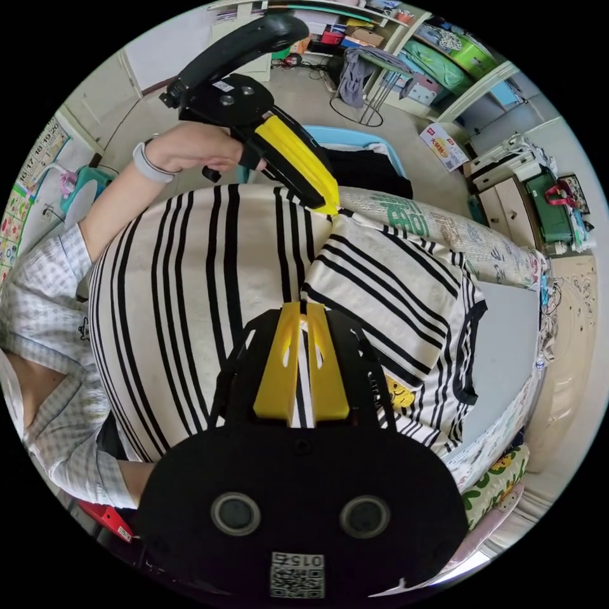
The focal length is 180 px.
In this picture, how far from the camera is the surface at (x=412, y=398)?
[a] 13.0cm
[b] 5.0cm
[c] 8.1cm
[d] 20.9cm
d
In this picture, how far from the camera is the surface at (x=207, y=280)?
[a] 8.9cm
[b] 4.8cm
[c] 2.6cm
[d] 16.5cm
d
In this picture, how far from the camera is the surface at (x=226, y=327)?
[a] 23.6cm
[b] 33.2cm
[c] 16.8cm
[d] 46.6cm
c
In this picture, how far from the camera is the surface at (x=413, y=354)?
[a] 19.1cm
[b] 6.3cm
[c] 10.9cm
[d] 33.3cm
a
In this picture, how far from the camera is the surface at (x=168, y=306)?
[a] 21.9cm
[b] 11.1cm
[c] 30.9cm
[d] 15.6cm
d
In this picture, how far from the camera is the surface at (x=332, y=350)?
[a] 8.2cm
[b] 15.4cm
a
